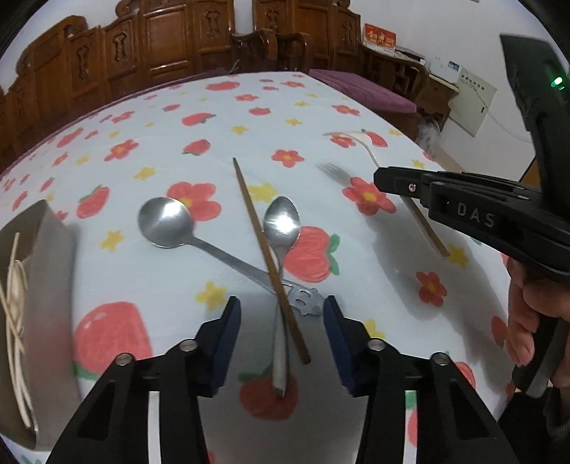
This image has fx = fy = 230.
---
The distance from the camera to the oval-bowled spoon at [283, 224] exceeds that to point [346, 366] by 97 millimeters.
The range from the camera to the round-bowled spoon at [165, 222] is 157 millimeters.
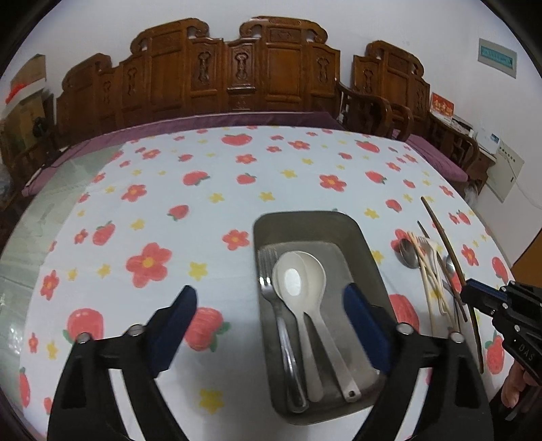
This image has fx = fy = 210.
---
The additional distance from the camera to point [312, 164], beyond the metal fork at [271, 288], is 204 millimeters.
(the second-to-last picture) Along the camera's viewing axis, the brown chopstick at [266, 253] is 166 millimeters out.
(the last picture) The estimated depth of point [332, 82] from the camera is 1011 millimeters.
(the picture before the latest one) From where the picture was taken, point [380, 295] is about 155 millimeters away.
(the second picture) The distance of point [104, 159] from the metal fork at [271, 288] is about 627 millimeters.
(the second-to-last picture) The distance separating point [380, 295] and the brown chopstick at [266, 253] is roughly 91 millimeters.
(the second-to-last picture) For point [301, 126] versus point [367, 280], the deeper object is point [301, 126].
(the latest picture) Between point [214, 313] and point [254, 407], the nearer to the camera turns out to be point [254, 407].
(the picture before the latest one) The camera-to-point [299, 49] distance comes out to 635 millimeters.
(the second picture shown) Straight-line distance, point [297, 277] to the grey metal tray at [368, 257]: 80 millimeters.
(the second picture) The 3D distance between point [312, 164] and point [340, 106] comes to 905 millimeters.
